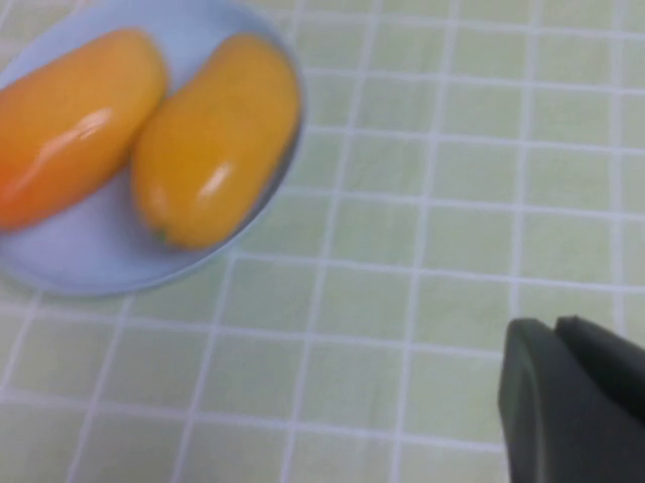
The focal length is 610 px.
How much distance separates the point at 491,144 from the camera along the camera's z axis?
1.210 feet

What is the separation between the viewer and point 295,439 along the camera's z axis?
0.978 ft

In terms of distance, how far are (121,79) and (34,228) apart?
0.321 feet

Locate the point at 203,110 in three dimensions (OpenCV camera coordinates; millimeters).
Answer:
(-62, -77, 324)

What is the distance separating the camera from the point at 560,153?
36.3 cm

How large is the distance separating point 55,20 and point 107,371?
0.888 feet

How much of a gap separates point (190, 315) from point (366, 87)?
183 millimetres

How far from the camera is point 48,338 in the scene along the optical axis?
0.332 meters

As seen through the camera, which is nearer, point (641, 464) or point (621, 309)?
point (641, 464)

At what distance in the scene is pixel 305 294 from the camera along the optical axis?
1.093ft

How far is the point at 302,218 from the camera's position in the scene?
354 mm

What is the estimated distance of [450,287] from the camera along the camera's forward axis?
33.0 cm

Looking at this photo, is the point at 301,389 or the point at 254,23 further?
the point at 254,23

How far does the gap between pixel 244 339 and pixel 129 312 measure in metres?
0.066

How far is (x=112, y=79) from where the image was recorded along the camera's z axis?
0.340m

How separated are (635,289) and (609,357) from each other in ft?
0.830

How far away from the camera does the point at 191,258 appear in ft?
1.106

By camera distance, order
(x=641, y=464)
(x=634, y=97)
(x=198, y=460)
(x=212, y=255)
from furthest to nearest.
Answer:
1. (x=634, y=97)
2. (x=212, y=255)
3. (x=198, y=460)
4. (x=641, y=464)

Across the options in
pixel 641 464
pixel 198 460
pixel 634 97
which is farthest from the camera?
pixel 634 97

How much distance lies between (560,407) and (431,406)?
0.222 m

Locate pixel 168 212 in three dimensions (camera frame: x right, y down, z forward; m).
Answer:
(-0.076, -0.021, 0.308)

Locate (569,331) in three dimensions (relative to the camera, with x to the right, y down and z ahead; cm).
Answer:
(4.5, 1.4, 11.0)

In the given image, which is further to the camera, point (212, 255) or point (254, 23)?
point (254, 23)
